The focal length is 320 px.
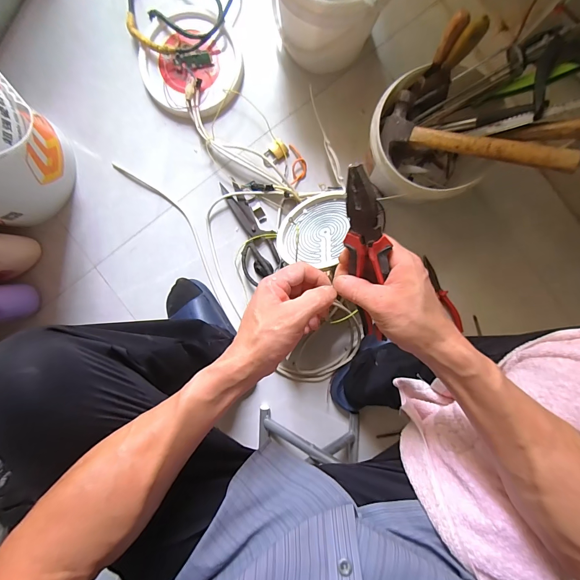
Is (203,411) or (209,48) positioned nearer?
(203,411)

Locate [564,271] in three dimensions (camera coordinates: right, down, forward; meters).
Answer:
(0.616, -0.042, 0.743)

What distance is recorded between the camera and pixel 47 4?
2.318ft

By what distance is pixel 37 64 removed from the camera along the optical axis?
712mm

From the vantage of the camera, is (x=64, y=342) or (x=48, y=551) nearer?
(x=48, y=551)

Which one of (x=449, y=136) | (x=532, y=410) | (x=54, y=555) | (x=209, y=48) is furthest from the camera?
(x=209, y=48)

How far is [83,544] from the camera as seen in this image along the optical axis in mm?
248

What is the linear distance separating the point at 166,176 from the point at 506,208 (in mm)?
770

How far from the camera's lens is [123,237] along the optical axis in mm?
739

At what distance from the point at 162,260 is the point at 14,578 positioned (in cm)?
59.2

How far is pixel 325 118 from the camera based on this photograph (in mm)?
722

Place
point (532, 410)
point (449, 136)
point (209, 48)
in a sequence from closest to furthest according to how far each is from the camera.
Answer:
point (532, 410)
point (449, 136)
point (209, 48)

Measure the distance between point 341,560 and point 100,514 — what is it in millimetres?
195

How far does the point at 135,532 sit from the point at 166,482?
43 millimetres

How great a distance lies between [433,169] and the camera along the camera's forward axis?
722mm

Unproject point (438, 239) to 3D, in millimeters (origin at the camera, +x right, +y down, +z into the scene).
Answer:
(328, -112, 721)

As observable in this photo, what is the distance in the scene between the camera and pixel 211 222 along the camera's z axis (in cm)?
73.1

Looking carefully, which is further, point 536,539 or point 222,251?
point 222,251

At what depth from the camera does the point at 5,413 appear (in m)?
0.281

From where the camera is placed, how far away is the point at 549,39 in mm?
515

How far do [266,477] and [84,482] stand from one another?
0.199 metres

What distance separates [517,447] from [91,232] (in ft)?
2.790

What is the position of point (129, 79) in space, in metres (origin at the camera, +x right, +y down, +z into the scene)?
(-0.361, -0.474, 0.711)
